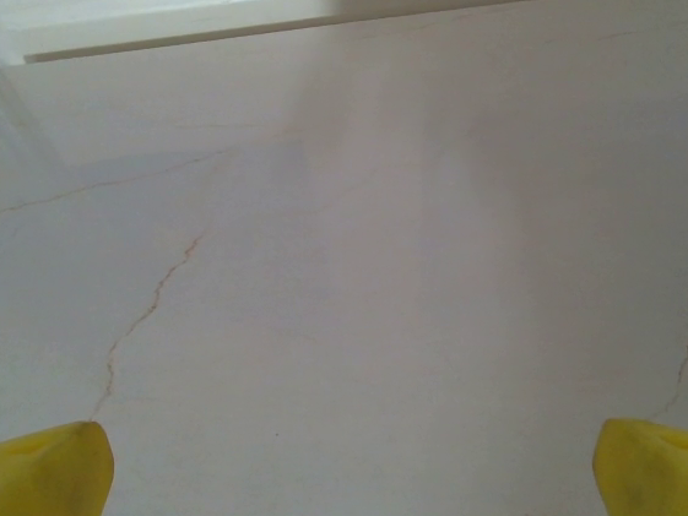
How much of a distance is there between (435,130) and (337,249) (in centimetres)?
10.2

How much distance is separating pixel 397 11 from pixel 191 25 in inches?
6.80

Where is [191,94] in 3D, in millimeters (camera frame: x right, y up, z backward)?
(-105, 112, -332)

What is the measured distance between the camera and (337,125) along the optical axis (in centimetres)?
28.7

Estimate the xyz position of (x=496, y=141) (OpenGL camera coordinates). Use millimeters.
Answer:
(82, 63, -260)

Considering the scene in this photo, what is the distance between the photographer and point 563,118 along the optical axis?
0.877ft

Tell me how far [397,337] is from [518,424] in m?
0.052

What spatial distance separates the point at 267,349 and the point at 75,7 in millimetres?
368

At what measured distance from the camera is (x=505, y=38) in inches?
13.24

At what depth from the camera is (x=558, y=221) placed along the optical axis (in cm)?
21.6

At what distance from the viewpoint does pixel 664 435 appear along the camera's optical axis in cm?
8.1

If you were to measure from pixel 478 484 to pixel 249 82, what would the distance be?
0.949 feet

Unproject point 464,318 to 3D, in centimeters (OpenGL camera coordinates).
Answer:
(4.7, -2.3, -18.8)

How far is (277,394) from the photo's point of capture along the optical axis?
175 mm

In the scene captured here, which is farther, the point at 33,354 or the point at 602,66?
the point at 602,66

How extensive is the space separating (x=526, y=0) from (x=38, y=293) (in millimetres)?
407

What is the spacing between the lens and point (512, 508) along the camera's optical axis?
0.141m

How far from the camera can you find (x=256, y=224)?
23.7 centimetres

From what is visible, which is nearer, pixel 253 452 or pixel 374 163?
pixel 253 452

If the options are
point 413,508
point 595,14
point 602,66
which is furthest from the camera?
point 595,14

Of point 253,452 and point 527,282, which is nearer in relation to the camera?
point 253,452

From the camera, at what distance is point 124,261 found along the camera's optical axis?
0.755 ft

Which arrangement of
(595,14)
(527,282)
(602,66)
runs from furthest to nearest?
(595,14) → (602,66) → (527,282)
